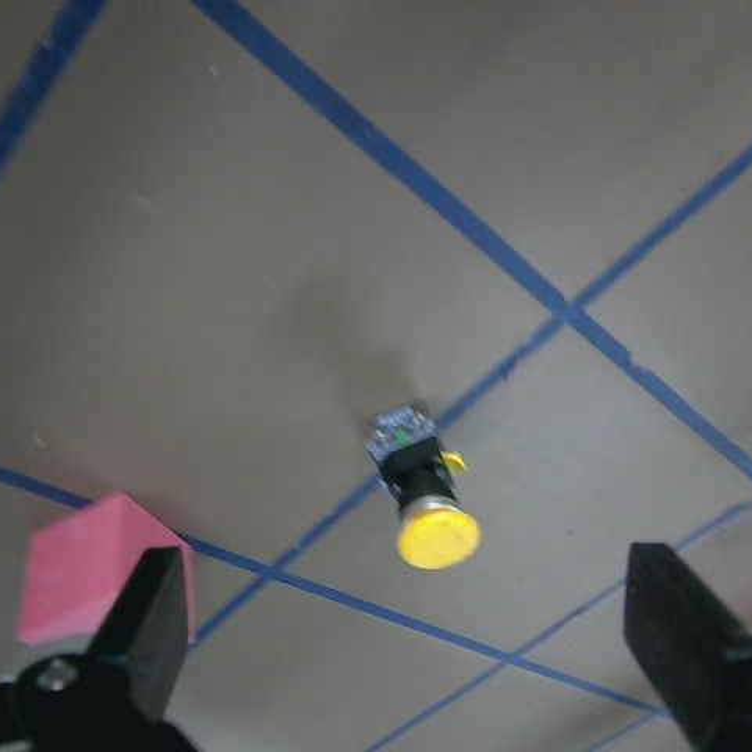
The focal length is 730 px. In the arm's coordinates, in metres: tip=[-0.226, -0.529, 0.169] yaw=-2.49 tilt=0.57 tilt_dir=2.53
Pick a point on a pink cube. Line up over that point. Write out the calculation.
Pink cube: at (82, 556)
Spot straight below the gripper: (300, 173)
Gap right in the picture ≈ -0.126 m
Gap up in the picture ≈ -0.174 m
Picture right, in the arm's axes = (cos(yaw), sin(yaw)) = (cos(-2.49), sin(-2.49)) = (-0.795, -0.606)
Picture up, in the arm's axes = (-sin(yaw), cos(yaw)) = (0.606, -0.795)
Move = gap right × picture right + gap up × picture up = -0.126 × (-0.795, -0.606) + (-0.174) × (0.606, -0.795) = (-0.005, 0.215) m
New position = tip + move = (-0.226, -0.529) + (-0.005, 0.215) = (-0.231, -0.314) m
Length of the move = √((-0.005)² + 0.215²) = 0.215 m
Lined up before moving (within 0.02 m)? 0.215 ≥ 0.02, so no
